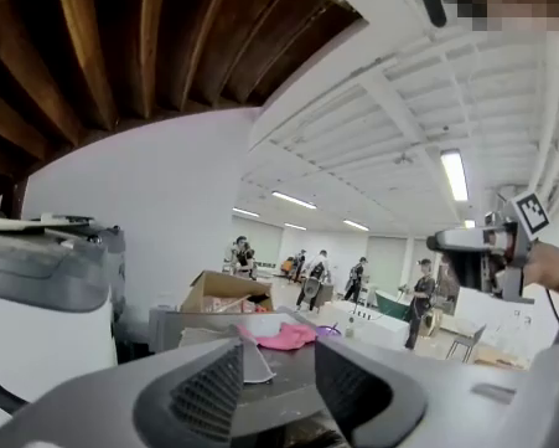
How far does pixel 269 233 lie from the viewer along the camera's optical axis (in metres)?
5.21

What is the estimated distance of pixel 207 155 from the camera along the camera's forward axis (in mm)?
1498

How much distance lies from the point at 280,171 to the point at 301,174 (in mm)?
389

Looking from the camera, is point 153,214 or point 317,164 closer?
point 153,214

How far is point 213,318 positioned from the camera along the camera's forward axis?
62.6 centimetres

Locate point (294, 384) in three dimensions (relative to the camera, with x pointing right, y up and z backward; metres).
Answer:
(0.036, -0.374, -0.344)

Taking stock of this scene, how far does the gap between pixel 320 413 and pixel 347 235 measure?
508.8 cm

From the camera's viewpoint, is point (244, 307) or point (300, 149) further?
point (300, 149)

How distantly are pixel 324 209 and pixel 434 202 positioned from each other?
251.3cm

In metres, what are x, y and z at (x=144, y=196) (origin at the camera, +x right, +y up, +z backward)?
(-0.992, 0.224, -1.212)

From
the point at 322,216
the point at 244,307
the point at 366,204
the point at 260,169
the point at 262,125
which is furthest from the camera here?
the point at 322,216

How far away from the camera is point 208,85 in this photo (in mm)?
1201

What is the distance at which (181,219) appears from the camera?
1377mm

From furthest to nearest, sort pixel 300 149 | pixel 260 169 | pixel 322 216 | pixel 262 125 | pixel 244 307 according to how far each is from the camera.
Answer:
pixel 322 216 > pixel 260 169 > pixel 300 149 > pixel 262 125 > pixel 244 307

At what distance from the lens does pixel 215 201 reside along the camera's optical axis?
1548 millimetres

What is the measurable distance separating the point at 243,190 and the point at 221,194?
117.62 inches

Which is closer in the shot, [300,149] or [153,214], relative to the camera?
[153,214]

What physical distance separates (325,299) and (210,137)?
3.78m

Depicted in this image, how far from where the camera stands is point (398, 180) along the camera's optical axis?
2672 millimetres

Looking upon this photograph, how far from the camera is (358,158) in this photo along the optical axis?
2456 mm

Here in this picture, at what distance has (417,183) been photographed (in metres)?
2.53

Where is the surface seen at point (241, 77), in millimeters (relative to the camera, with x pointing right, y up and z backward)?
(-293, 1148, -1275)

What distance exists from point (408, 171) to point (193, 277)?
2.96 metres
